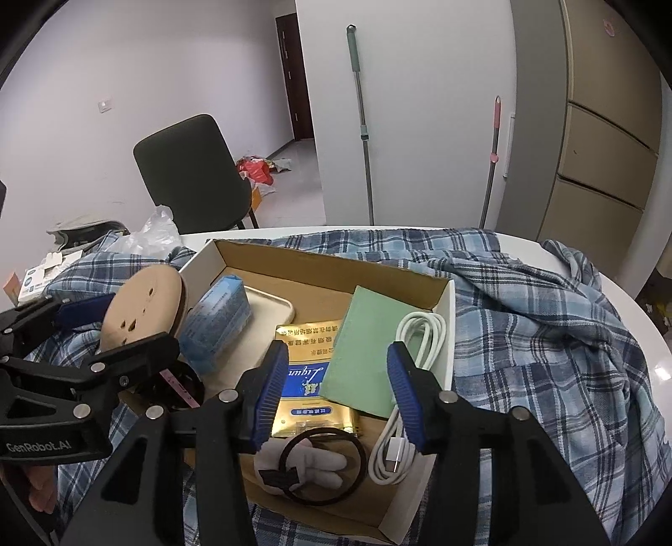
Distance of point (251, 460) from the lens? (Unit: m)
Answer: 0.134 m
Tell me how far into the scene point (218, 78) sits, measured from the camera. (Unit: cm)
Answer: 173.9 cm
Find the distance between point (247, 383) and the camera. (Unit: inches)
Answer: 3.4 in
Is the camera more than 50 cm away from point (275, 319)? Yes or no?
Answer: No
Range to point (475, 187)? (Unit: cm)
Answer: 105.1 cm
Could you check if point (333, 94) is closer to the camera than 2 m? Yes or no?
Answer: Yes
